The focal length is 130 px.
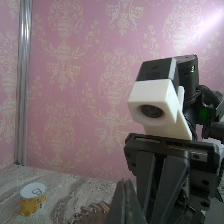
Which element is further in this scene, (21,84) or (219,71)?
(21,84)

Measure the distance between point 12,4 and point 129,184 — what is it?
855 millimetres

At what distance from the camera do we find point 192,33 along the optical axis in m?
0.572

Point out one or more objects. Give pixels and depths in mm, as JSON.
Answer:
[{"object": "wall", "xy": [222, 13], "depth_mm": 540}]

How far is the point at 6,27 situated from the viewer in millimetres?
627

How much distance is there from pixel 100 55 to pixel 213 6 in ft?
1.802

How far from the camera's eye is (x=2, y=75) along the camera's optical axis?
2.101ft

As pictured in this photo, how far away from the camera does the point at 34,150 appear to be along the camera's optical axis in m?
0.788

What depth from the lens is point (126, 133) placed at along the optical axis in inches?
26.97

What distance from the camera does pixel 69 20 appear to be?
0.669m

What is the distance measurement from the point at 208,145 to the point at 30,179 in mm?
729

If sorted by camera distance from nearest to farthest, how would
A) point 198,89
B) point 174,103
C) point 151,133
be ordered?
point 174,103 < point 151,133 < point 198,89

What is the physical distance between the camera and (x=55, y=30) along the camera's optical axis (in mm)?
687

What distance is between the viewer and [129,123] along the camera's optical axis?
0.676 metres

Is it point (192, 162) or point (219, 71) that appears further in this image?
point (219, 71)

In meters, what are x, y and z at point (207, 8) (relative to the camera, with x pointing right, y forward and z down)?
(0.424, 0.549, -0.429)

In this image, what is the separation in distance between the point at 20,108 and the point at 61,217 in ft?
1.741

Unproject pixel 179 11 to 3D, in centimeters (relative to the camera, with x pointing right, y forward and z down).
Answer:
(30.5, 57.2, -42.5)
